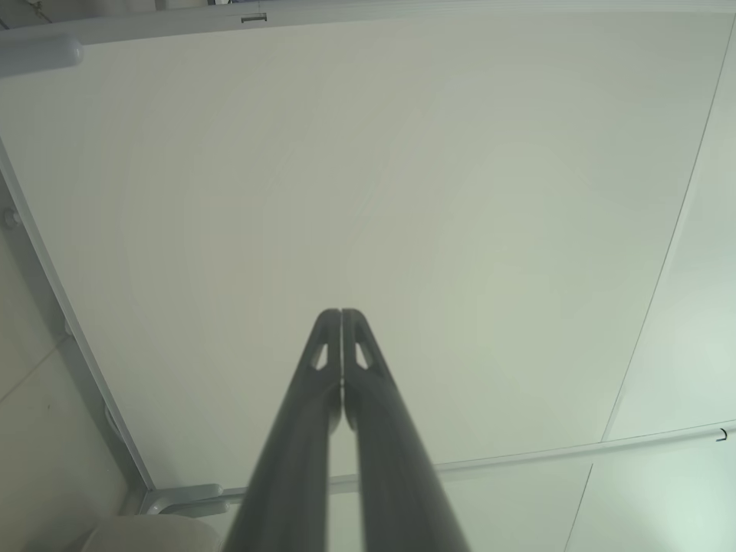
The camera is separated from point x=129, y=43 by 517 millimetres.
The camera is separated from point x=225, y=54 by 540 millimetres.
The camera is separated from point x=653, y=246 by 771 millimetres.
The camera is separated from point x=574, y=307 by 808 millimetres.
